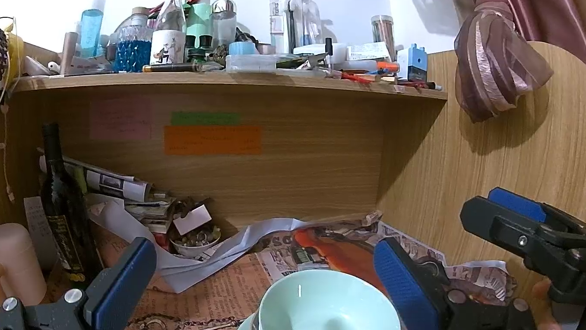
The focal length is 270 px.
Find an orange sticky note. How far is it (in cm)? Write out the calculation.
Pixel: (182, 140)
Opposite edges: (164, 140), (261, 140)
Apparent span = 261 - 164 = 97 px
Real span ≈ 20.7 cm
Distance = focal length × real span / apparent span = 270 × 20.7 / 97 = 57.6 cm
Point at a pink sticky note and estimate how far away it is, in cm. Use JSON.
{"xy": [122, 118], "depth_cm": 49.7}
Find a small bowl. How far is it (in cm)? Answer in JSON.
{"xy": [326, 325], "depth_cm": 25.3}
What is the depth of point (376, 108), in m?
0.61
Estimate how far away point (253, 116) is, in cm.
55.6
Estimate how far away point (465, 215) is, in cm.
10.4
